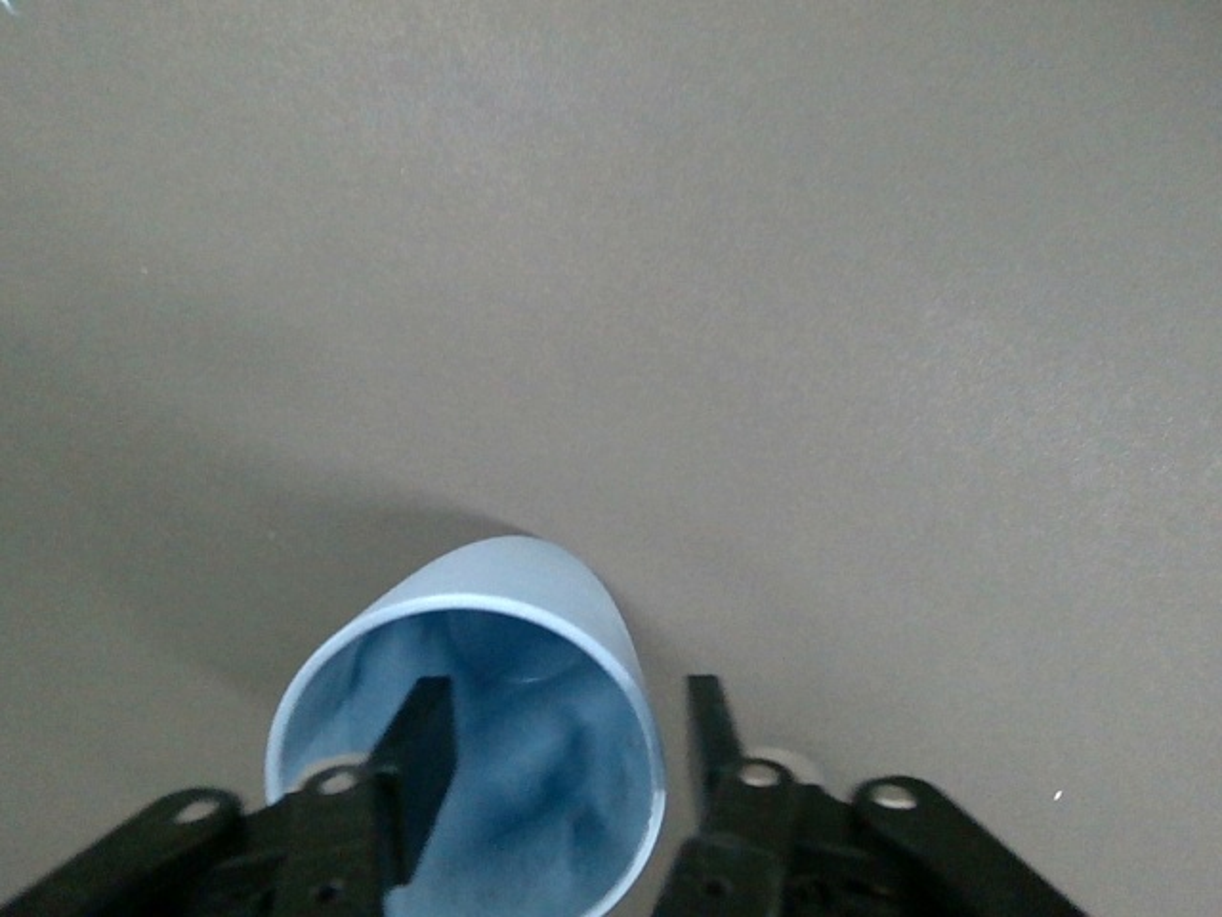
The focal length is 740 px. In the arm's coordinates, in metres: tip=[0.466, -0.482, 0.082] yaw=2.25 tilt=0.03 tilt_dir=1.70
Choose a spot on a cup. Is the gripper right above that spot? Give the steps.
Cup: pixel (474, 736)
Spot straight below the gripper: (579, 626)
Error right in the image: about -0.029 m
Error up in the image: about -0.015 m
Image right, in the arm's axes = (cos(yaw), sin(yaw)) = (cos(2.25), sin(2.25)) = (-0.628, 0.778)
Image up, in the arm's axes = (-sin(yaw), cos(yaw)) = (-0.778, -0.628)
Move = error right * image right + error up * image up = -0.029 * (-0.628, 0.778) + (-0.015) * (-0.778, -0.628) = (0.030, -0.013) m
New position = tip + move = (0.466, -0.482) + (0.030, -0.013) = (0.496, -0.495) m
Length of the move = sqrt(0.030^2 + (-0.013)^2) = 0.033 m
Lined up (within 0.02 m)? 0.033 >= 0.02, so no
